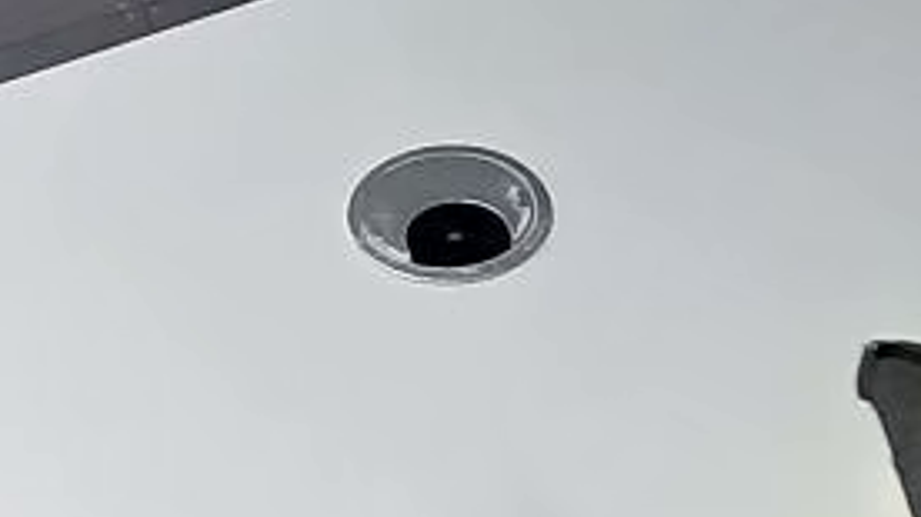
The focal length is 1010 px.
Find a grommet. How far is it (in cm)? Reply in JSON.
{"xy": [452, 218], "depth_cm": 31.4}
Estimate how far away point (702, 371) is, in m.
0.263
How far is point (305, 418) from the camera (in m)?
0.260
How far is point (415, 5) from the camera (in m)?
0.398
